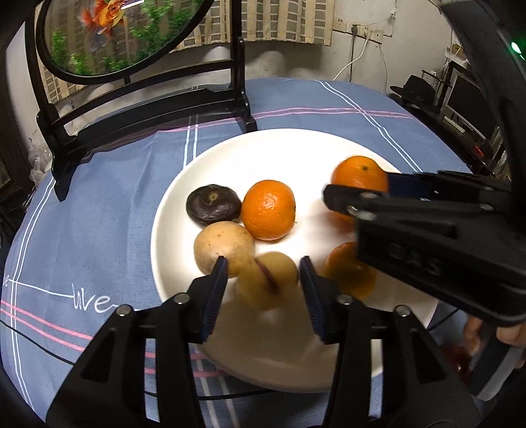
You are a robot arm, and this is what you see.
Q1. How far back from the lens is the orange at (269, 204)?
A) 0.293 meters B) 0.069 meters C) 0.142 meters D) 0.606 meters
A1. C) 0.142 meters

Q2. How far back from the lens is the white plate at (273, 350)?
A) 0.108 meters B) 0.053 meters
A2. A) 0.108 meters

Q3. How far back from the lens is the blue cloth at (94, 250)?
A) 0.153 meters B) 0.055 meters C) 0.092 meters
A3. A) 0.153 meters

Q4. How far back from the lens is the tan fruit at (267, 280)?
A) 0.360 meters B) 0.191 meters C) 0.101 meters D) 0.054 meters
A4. C) 0.101 meters

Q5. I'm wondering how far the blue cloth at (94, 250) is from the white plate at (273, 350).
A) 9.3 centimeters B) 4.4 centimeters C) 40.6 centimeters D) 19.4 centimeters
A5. D) 19.4 centimeters

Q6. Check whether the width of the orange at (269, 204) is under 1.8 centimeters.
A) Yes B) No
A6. B) No

